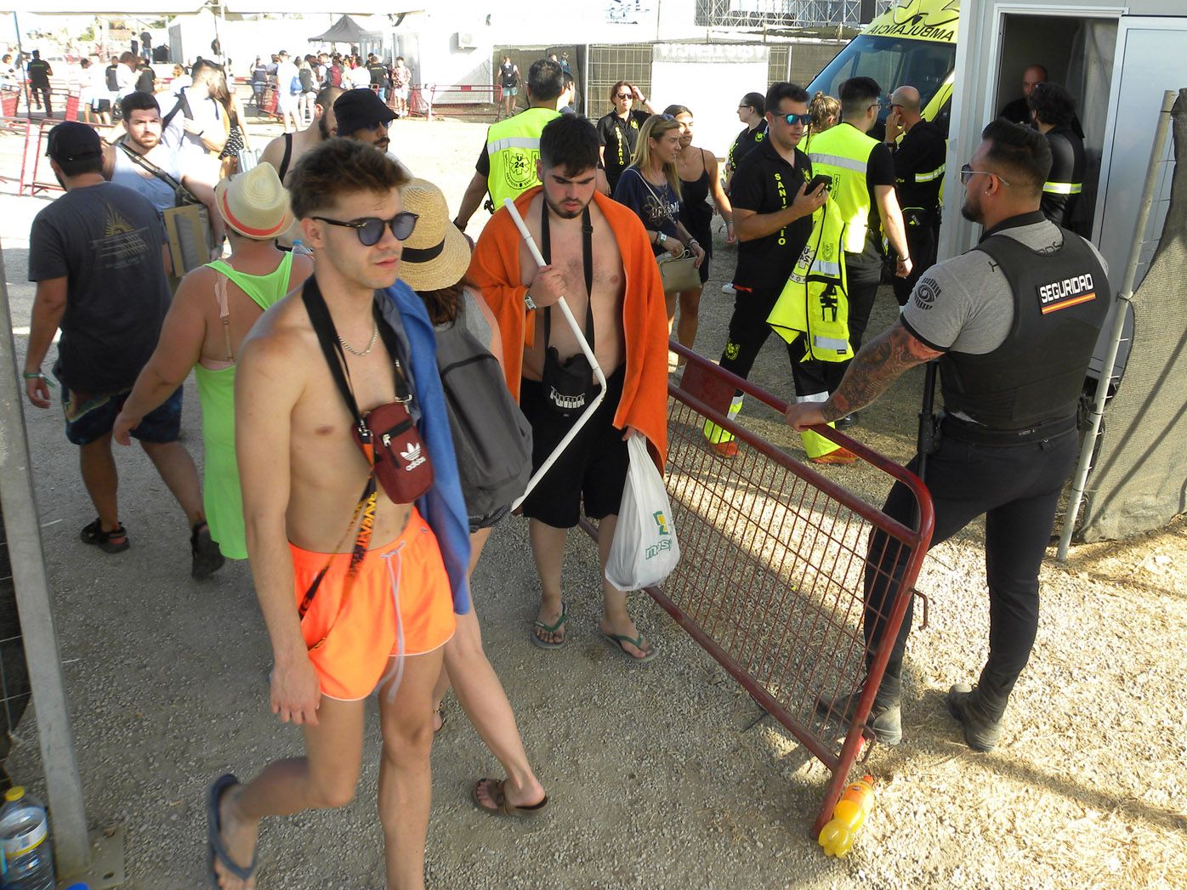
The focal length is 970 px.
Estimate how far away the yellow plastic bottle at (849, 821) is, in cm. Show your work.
Edge pixels: (870, 776), (826, 854)
Actual size: about 27.2 cm
Apparent size = sqrt((870 - 826)^2 + (854 - 776)^2) = 90 px
Depth = focal length * actual size / apparent size = 970 * 27.2 / 90 = 293.2 cm
